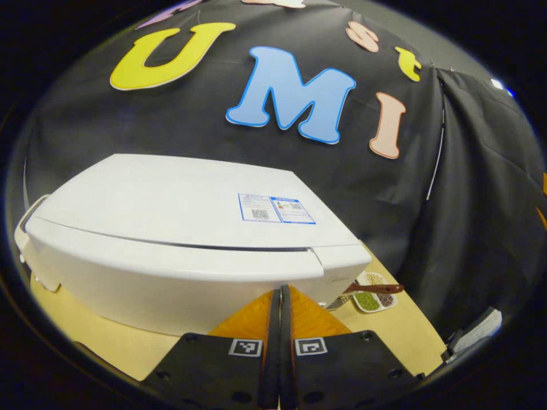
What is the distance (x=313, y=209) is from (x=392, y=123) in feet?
2.076

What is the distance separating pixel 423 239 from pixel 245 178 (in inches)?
36.55

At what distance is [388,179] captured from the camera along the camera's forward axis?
0.635m

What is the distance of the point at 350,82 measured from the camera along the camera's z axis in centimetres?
43.2

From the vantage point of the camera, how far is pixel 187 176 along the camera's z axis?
0.244 m

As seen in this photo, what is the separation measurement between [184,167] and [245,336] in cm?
29.0

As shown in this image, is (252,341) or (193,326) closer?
(252,341)

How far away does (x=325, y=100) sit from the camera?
0.456m

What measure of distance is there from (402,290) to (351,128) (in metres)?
0.554

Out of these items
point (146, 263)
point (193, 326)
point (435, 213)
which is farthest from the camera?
point (435, 213)

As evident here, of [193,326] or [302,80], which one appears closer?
[193,326]

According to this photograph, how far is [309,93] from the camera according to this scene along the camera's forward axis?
435mm

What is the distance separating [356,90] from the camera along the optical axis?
1.481 feet

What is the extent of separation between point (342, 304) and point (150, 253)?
421 millimetres

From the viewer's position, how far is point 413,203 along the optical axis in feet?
2.289

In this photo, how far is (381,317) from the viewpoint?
352 mm

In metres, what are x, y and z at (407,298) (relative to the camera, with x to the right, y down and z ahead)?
(0.464, 0.368, 0.424)

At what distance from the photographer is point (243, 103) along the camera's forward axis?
41.4cm

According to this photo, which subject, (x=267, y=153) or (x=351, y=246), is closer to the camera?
(x=351, y=246)

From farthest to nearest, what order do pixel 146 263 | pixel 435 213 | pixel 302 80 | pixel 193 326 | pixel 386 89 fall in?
pixel 435 213
pixel 386 89
pixel 302 80
pixel 193 326
pixel 146 263

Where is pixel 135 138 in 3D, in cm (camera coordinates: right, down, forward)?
(-37.0, -20.3, 35.0)

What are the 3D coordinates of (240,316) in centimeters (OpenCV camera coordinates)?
(-2.1, 7.9, 9.2)

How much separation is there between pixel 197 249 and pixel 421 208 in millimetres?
1008
